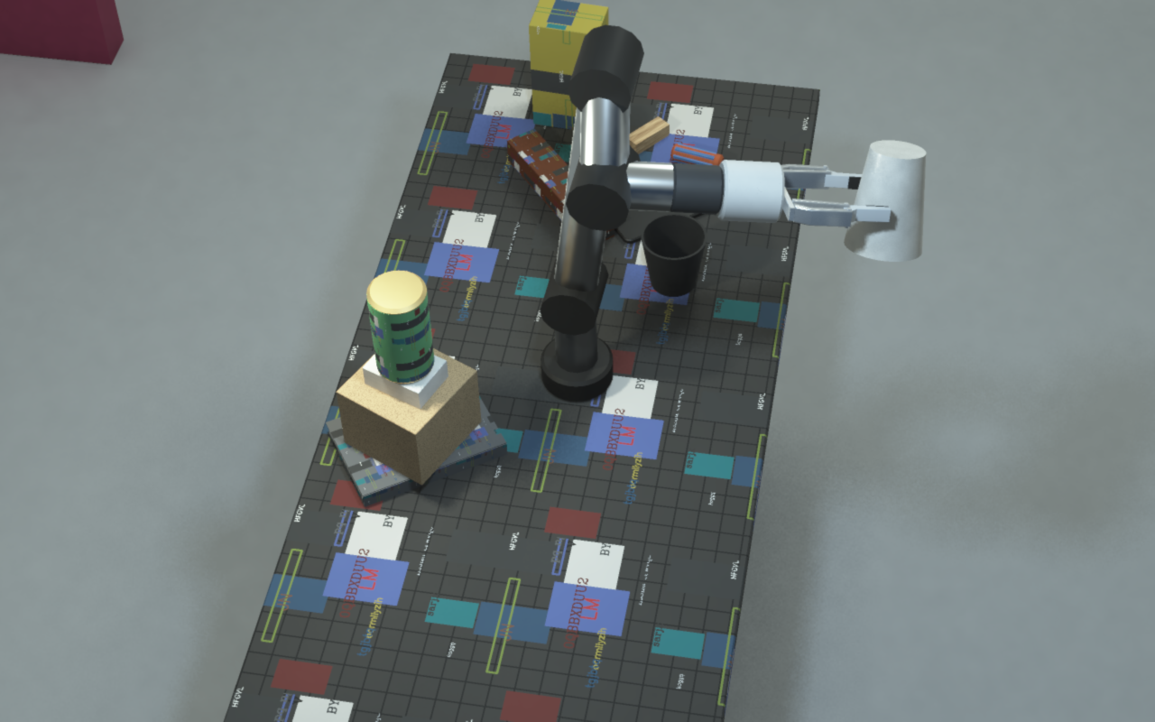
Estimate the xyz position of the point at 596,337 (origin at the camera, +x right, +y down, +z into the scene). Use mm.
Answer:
(23, -27, 2476)

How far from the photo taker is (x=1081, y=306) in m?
3.446

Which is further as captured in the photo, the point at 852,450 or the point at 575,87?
the point at 852,450

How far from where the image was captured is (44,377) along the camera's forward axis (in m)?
3.394

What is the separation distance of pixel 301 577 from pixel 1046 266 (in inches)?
65.04

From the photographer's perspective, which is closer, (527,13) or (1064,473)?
(1064,473)

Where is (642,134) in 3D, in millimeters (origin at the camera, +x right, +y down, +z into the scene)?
(87, -303, 2797)

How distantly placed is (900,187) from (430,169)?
816 millimetres

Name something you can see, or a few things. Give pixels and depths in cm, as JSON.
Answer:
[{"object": "box", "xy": [408, 425], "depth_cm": 234.3}, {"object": "screwdriver", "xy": [695, 155], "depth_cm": 276.5}]

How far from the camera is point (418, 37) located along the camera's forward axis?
3.952 m

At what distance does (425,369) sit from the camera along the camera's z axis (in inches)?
92.16

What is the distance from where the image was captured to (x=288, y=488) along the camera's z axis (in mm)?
3227

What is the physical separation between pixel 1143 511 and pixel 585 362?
3.642ft

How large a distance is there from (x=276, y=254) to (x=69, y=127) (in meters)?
0.529

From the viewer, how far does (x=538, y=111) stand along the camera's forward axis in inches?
111.25

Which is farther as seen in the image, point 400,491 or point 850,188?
point 400,491

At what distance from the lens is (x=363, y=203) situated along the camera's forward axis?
3651 millimetres

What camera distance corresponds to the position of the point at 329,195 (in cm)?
366.6
